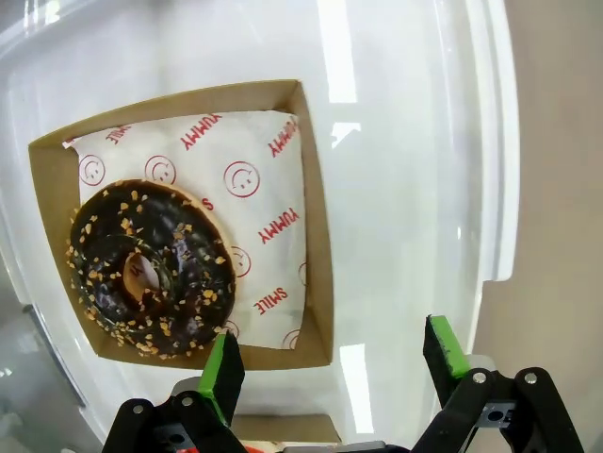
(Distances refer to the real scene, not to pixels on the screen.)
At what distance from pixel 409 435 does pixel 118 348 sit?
8.39 inches

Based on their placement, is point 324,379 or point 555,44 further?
point 324,379

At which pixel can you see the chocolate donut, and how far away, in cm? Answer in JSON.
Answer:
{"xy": [151, 269], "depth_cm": 16.3}

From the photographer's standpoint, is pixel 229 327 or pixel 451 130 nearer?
pixel 451 130

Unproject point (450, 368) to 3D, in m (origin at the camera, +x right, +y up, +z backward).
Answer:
(0.050, -0.045, -0.098)

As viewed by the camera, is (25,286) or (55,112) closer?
(55,112)

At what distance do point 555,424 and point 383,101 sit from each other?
0.14 metres

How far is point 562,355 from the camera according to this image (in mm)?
197

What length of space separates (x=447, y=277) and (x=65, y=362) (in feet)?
0.87

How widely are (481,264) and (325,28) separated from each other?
0.13 meters

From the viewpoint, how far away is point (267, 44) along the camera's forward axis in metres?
0.14

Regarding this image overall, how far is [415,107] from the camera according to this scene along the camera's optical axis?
0.15 m

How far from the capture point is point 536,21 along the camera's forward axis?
0.13 m

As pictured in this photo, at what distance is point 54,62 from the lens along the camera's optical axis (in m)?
0.14

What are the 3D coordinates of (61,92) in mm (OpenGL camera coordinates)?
(-134, 78, -148)

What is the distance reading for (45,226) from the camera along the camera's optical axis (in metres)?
0.15

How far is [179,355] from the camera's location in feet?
0.54

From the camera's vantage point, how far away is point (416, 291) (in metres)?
0.18
